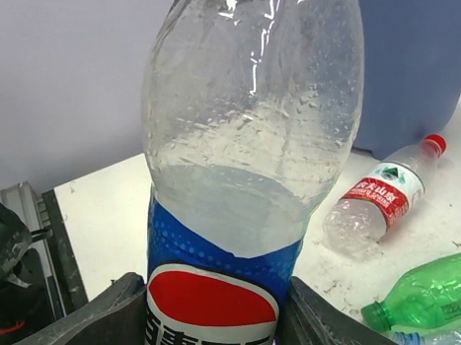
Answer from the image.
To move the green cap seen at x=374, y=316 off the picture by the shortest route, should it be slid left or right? right
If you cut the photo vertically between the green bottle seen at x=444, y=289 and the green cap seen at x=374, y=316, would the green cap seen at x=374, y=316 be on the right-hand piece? no
